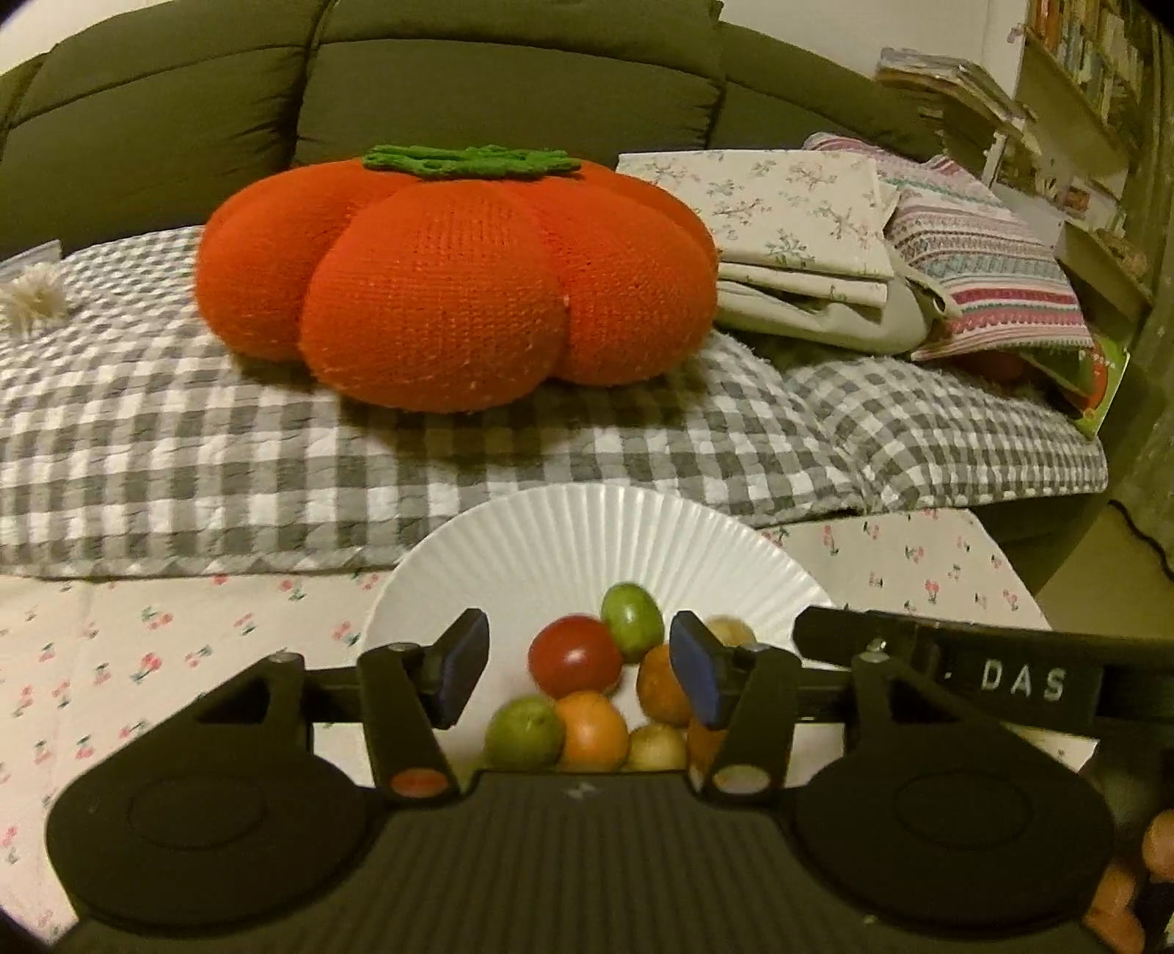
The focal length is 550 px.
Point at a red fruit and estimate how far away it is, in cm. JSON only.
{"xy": [574, 655], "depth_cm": 21.0}
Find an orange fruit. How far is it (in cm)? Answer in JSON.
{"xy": [593, 731], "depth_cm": 18.5}
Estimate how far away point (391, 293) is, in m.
0.216
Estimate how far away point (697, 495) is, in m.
0.305
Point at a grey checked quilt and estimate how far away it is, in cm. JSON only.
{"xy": [221, 456], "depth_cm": 23.6}
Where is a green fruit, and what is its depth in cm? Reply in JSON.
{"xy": [632, 621], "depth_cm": 23.0}
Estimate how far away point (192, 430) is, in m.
0.235
